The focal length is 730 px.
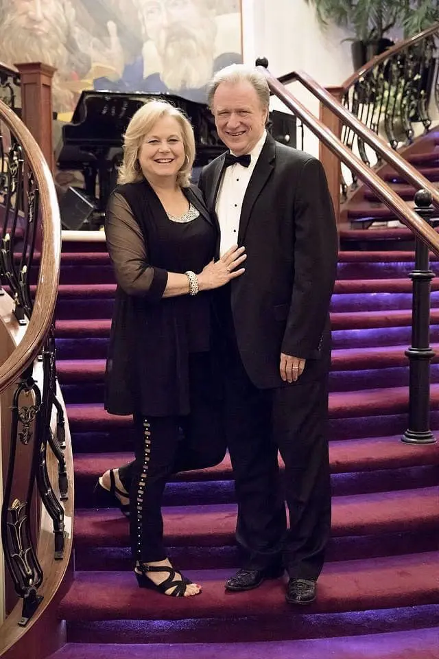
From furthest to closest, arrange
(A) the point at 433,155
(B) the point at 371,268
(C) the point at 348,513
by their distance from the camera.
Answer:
1. (A) the point at 433,155
2. (B) the point at 371,268
3. (C) the point at 348,513

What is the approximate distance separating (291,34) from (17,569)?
6426 millimetres

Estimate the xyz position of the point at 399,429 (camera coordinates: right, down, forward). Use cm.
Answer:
(83, 46, 333)

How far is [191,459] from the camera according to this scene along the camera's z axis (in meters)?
2.36

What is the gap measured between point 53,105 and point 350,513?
5.61 m

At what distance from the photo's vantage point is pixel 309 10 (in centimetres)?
734

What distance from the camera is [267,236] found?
216cm

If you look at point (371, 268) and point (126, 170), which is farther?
point (371, 268)

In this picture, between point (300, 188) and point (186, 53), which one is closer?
point (300, 188)

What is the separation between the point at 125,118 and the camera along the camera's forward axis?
6.45 meters

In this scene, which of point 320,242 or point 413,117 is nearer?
point 320,242

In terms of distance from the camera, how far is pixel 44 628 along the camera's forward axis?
228cm

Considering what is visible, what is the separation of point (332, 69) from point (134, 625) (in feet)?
21.2

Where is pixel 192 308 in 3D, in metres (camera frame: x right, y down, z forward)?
(-0.08, -0.06, 2.22)

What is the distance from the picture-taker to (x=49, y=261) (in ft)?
7.77

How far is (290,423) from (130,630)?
2.90 ft

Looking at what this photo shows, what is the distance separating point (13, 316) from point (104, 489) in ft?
3.02

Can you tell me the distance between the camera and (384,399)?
3359mm

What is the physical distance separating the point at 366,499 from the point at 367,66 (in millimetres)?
4331

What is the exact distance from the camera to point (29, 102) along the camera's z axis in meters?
5.19

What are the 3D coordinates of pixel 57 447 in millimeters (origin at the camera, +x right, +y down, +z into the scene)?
(-572, 417, 2557)

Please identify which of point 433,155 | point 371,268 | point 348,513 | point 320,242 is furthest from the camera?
point 433,155

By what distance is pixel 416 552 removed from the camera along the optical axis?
2.77 metres
